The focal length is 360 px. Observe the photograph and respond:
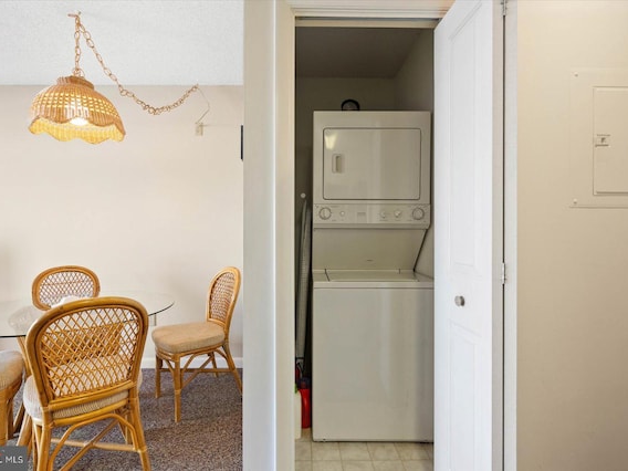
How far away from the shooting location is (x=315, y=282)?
6.66ft

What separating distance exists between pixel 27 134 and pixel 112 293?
165 centimetres

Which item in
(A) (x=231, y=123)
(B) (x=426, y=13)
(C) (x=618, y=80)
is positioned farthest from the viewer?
(A) (x=231, y=123)

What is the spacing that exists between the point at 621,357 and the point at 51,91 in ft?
9.26

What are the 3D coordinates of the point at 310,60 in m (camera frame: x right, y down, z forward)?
(-0.03, -1.34, 2.72)

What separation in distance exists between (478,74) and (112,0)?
2.07 meters

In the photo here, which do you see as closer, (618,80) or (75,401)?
(618,80)

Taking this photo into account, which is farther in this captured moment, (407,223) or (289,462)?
(407,223)

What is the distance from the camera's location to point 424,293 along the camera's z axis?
6.63 feet

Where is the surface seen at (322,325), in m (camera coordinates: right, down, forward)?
(0.05, 0.51, 2.02)

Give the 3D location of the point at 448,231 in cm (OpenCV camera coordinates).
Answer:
(58, -2, 155)

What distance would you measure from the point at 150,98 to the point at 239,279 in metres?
1.93

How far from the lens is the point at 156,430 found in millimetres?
2173

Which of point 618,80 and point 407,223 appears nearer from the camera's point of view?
point 618,80

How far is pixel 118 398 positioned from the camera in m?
1.70

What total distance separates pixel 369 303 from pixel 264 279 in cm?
80

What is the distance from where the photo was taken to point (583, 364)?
1.23 meters

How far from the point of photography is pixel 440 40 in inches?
61.9

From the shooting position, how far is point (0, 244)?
3.17 meters

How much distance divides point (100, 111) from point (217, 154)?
52.0 inches

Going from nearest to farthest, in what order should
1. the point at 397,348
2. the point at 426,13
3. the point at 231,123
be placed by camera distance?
the point at 426,13 < the point at 397,348 < the point at 231,123

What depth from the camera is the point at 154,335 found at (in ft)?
8.13

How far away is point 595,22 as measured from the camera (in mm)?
1221
